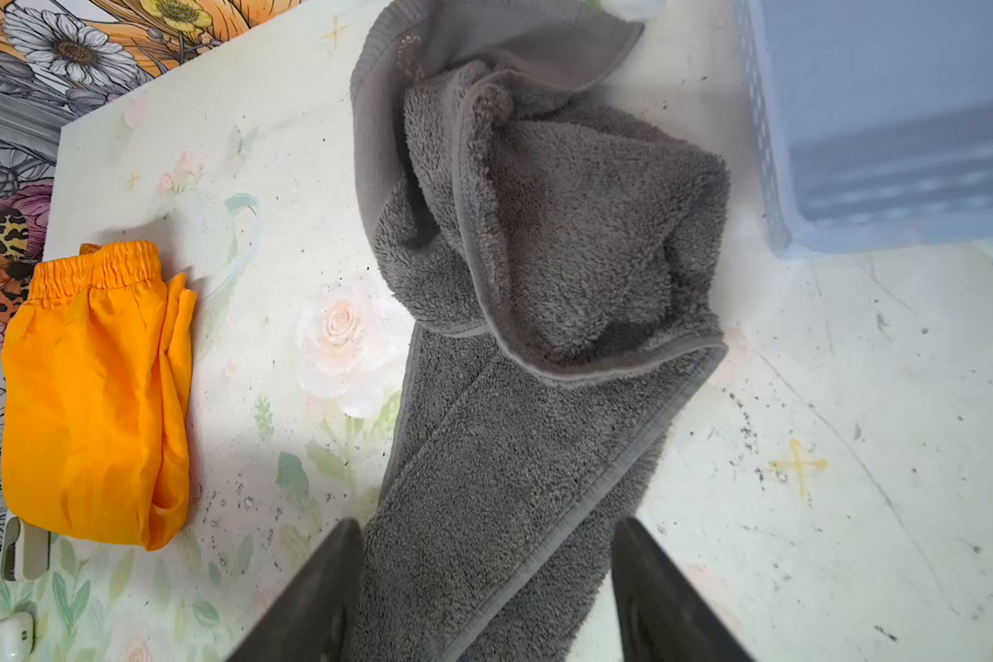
How much should the hand move up or down, in its own frame, to line up with the towel at 544,218? In cm, please. Digits only. Positive means up.
Answer: 0.7
Give the horizontal offset in the image from the fingertips to the towel at 544,218. In cm, please. Digits only. Count right as positive.
Answer: 3.7
Tell me whether the faded yellow cross at 797,461 is left or right of the end effector.
Answer: right
How far in the gripper's pointing direction does the towel at 544,218 lie beyond the fingertips? In cm, please. Digits only.
Answer: 18.7
How far does the TCP still need to travel forward to reach the level of the faded yellow cross at 797,461? In cm, please. Digits only.
Answer: 10.7
